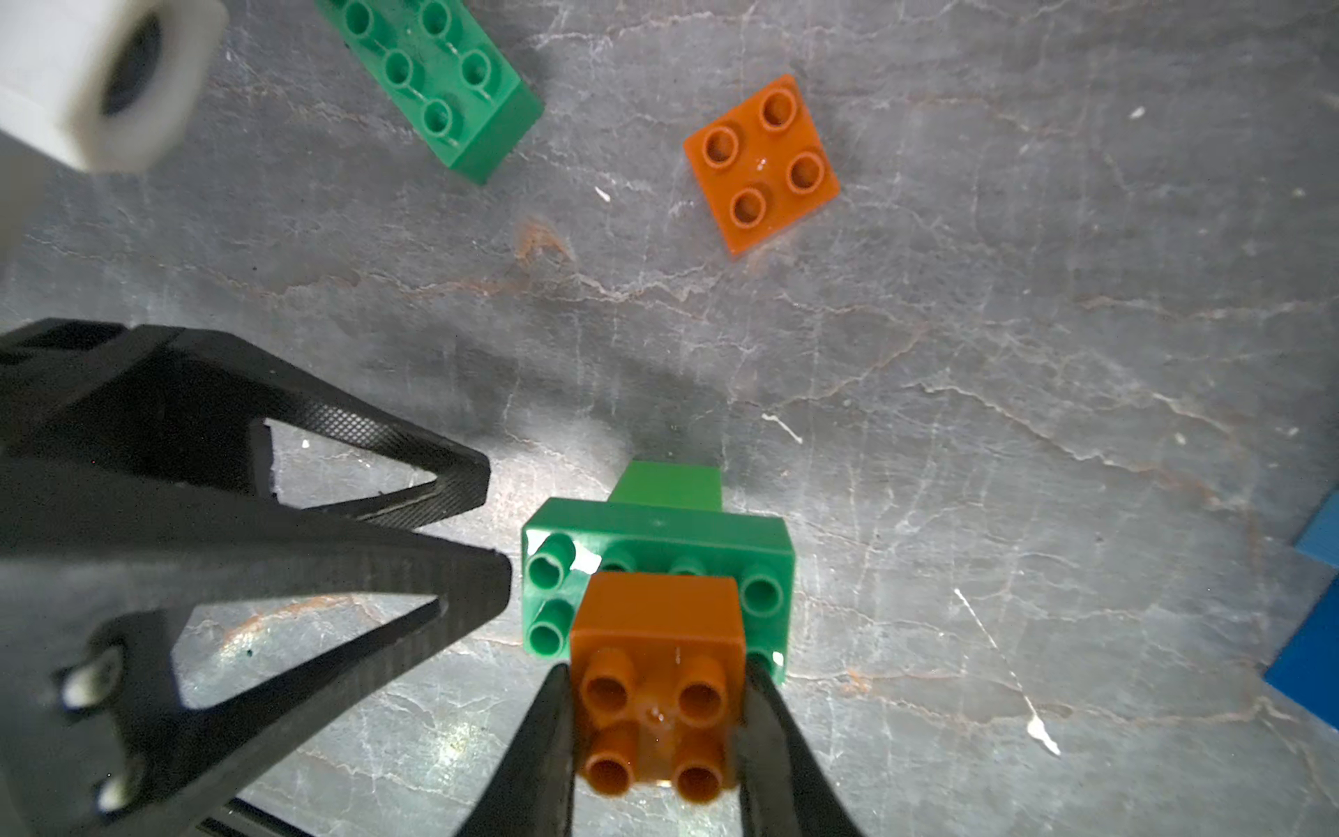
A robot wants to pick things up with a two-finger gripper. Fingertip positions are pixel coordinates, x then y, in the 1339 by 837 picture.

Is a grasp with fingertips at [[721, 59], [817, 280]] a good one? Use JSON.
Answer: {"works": true}

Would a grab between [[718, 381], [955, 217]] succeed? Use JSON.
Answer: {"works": false, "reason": "misses"}

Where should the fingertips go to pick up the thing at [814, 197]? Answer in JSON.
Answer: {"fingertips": [[675, 231], [845, 126]]}

